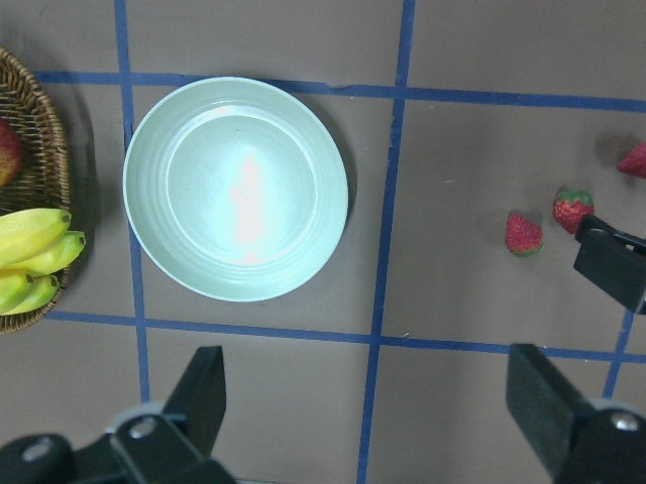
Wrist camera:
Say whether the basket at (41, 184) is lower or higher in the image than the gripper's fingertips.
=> higher
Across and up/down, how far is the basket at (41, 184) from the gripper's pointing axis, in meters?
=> 0.283 m left, then 0.033 m up
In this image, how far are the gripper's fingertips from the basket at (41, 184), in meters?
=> 0.399 m
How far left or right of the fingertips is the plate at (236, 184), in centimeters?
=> 10.3 cm left
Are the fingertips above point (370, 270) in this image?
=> no
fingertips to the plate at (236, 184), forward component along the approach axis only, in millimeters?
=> 276 mm
